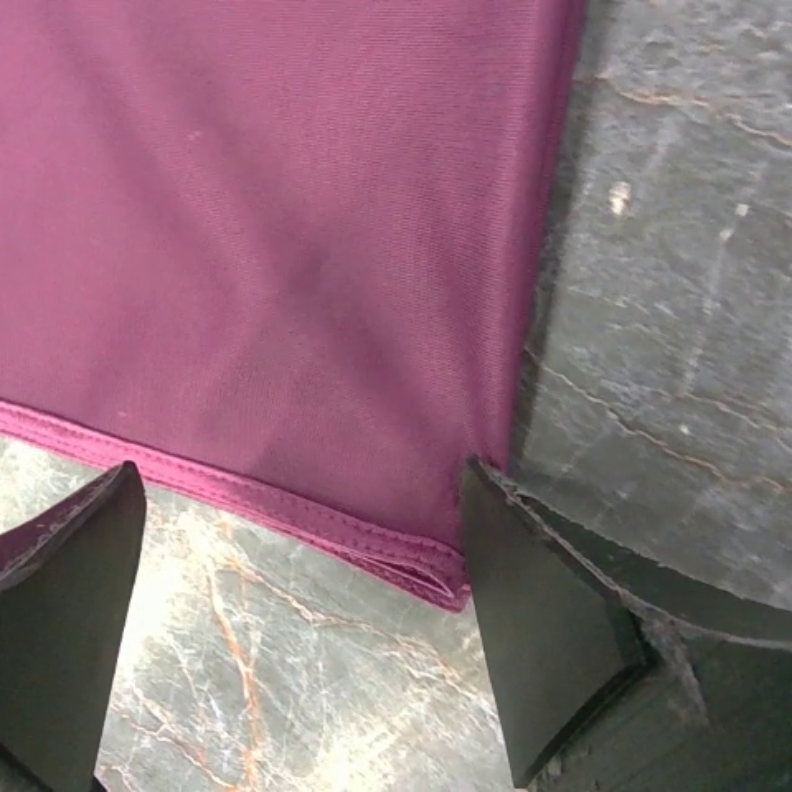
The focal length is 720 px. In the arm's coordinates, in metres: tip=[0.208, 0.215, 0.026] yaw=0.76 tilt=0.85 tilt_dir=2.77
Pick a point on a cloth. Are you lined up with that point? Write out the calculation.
Cloth: at (182, 205)
Going straight down, the gripper lands at: (341, 458)
Offset right in the image ≈ -0.044 m
Offset up in the image ≈ 0.061 m
Image right, in the arm's axes = (cos(yaw), sin(yaw)) = (cos(0.76), sin(0.76)) = (0.725, 0.689)
Image up, in the arm's axes = (-sin(yaw), cos(yaw)) = (-0.689, 0.725)
Move = offset right × image right + offset up × image up = -0.044 × (0.725, 0.689) + 0.061 × (-0.689, 0.725) = (-0.074, 0.014) m
Target = tip + move = (0.208, 0.215) + (-0.074, 0.014) = (0.134, 0.229) m
Distance to move = √((-0.074)² + 0.014²) = 0.075 m
Lined up (within 0.02 m)? 0.075 ≥ 0.02, so no
